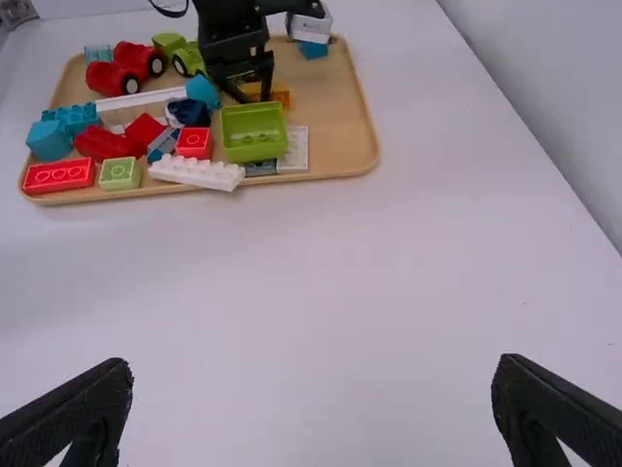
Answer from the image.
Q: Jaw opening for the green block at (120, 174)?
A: 1.5 inches
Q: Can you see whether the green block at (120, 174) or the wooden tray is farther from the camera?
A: the wooden tray
